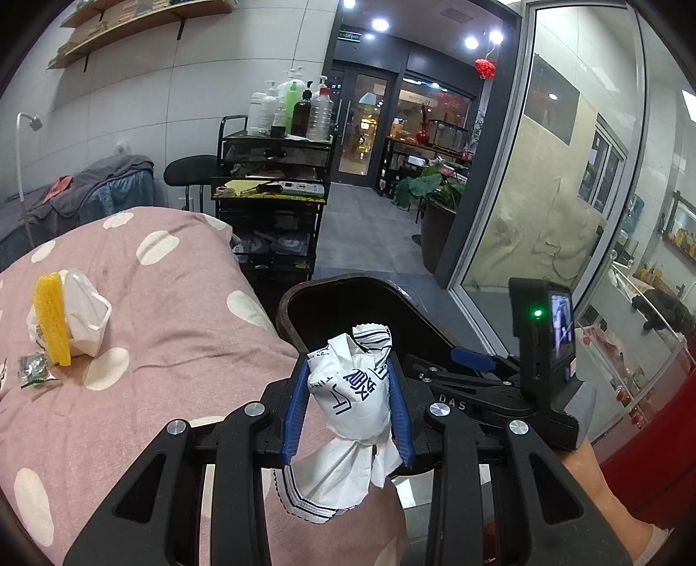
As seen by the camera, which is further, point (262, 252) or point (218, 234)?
point (262, 252)

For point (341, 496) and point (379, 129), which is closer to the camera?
point (341, 496)

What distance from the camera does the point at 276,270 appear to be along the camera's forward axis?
2.633 feet

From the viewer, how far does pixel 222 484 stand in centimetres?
4.5

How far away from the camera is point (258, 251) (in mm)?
818

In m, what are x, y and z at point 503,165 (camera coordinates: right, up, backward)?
(0.866, 0.716, -1.202)

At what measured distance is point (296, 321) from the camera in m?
0.395

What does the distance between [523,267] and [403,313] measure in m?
1.781

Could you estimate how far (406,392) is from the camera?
0.089 m

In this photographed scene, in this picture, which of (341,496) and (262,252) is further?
(262,252)

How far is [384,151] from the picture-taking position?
12.720ft

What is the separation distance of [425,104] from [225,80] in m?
3.913

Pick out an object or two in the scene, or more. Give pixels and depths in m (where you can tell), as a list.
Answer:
- dark brown oval trash bin (305, 301): 0.395 m
- small green wrapper (33, 370)
- white plastic bag (87, 318)

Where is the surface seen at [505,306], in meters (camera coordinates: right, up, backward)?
(1.053, -0.094, -1.582)

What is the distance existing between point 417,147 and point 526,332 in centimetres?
438.5

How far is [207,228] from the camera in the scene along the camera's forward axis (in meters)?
0.390

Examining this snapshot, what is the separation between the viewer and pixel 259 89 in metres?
0.890

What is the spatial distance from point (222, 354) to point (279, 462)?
15.1 cm
